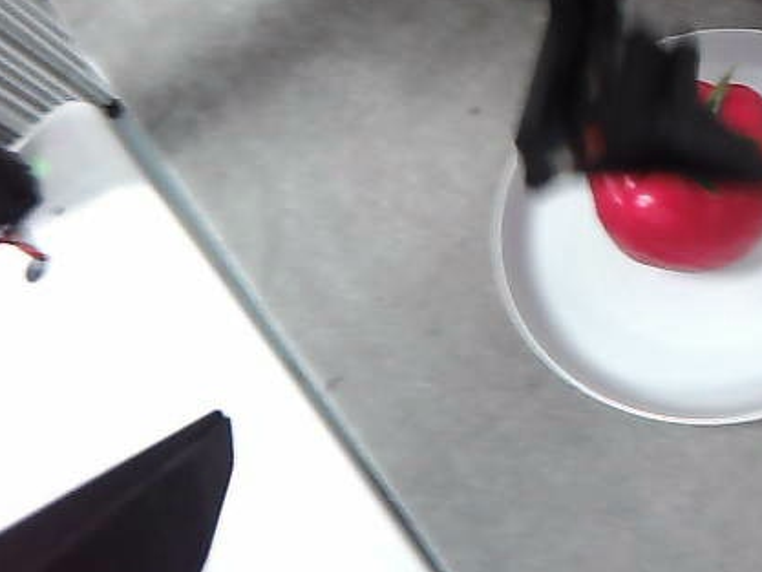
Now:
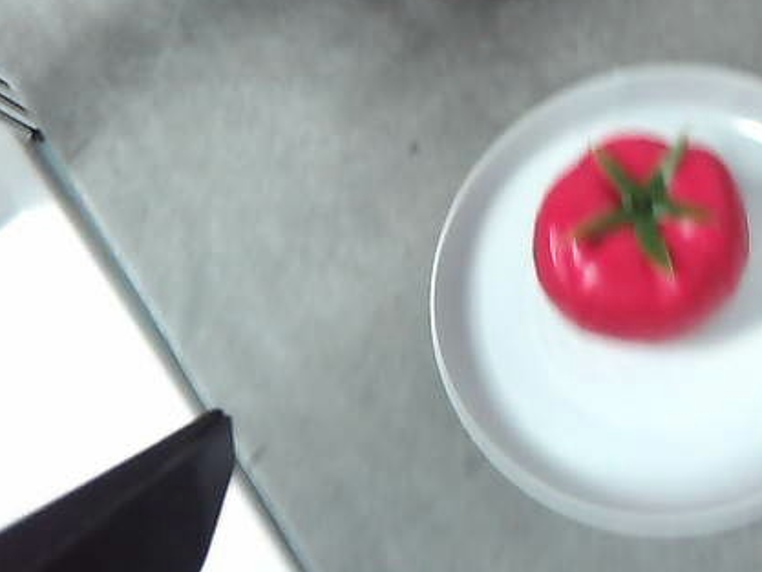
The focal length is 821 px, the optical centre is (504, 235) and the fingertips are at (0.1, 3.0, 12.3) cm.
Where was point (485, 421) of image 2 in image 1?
[546, 343]
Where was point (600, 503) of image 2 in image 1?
[653, 410]
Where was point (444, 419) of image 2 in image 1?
[507, 345]
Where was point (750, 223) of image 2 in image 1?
out of view
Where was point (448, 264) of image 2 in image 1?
[510, 208]
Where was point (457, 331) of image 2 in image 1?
[519, 269]
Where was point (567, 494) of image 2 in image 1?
[622, 403]
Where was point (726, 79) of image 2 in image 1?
out of view
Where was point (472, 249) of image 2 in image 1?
[531, 197]
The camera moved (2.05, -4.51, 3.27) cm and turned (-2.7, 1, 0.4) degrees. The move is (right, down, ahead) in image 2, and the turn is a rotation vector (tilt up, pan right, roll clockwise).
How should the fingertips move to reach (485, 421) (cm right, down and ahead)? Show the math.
Same point in image 1: (546, 343)
Lens distortion: small
Without the rotation = (546, 343) rotated by (2.7, -1, -0.4) degrees = (532, 304)
Disparity in y = 304 - 421 = -117 px
Pixels from centre = 304 - 235 = 69 px
Depth = (focal length * move down - pixels from centre * move ahead) / disparity = (821 * (-4.51) - 69 * 3.27) / (-117) = (-3702.71 - 225.63) / (-117) = -3928.34 / (-117) = 33.6 cm
Right of the camera = (x - centre x) * depth / focal length = (485 - 504) * 33.6 / 821 = -0.8 cm
Down from the camera = (y - centre y) * depth / focal length = (421 - 235) * 33.6 / 821 = 7.6 cm
Offset = (right, down, depth) - fingertips = (-0.8, 7.6, 33.6) - (0.1, 3.0, 12.3) = (-0.9, 4.6, 21.3) cm
Between the fingers? no
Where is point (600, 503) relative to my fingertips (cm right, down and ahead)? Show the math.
Same point in image 1: (653, 410)
Lens distortion: small
Without the rotation = (653, 410) rotated by (2.7, -1, -0.4) degrees = (638, 368)
Disparity in y = 368 - 503 = -135 px
Pixels from centre = 368 - 235 = 133 px
Depth = (focal length * move down - pixels from centre * move ahead) / disparity = (821 * (-4.51) - 133 * 3.27) / (-135) = (-3702.71 - 434.91) / (-135) = -4137.62 / (-135) = 30.6 cm
Right of the camera = (x - centre x) * depth / focal length = (600 - 504) * 30.6 / 821 = 3.6 cm
Down from the camera = (y - centre y) * depth / focal length = (503 - 235) * 30.6 / 821 = 10.0 cm
Offset = (right, down, depth) - fingertips = (3.6, 10.0, 30.6) - (0.1, 3.0, 12.3) = (3.5, 7.0, 18.3) cm
Between the fingers? no
